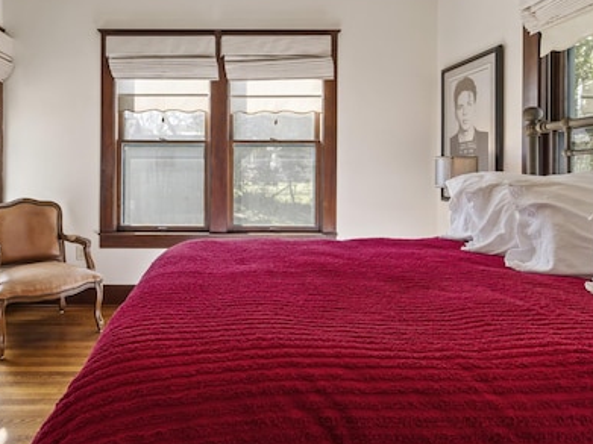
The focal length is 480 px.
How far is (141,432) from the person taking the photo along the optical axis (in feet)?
2.91

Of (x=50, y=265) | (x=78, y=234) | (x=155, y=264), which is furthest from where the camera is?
(x=78, y=234)

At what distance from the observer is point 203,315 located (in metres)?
1.22

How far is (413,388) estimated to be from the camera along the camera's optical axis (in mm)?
999

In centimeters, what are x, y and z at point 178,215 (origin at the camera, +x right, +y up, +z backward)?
(-103, 5, -404)

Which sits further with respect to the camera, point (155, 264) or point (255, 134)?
point (255, 134)

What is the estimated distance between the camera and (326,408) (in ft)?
3.13

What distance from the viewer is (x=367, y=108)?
410 centimetres

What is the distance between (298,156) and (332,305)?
2831 mm

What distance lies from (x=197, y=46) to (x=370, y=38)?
145cm

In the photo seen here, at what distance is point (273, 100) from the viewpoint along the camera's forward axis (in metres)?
4.03

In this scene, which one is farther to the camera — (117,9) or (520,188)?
(117,9)

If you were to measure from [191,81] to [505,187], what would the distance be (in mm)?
2583

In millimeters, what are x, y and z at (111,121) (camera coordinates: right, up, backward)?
(-1556, 841, -3771)

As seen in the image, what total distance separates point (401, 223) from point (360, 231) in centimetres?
35

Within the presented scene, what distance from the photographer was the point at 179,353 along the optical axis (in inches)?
39.7

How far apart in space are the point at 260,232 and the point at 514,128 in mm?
2018

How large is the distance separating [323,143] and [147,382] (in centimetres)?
336

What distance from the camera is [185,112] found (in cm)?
393

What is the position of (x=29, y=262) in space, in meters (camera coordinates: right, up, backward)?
(-2.02, -0.32, -3.38)

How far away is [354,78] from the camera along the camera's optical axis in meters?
4.06

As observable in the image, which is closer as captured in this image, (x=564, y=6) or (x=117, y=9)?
(x=564, y=6)

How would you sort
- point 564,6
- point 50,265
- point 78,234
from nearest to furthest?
1. point 564,6
2. point 50,265
3. point 78,234
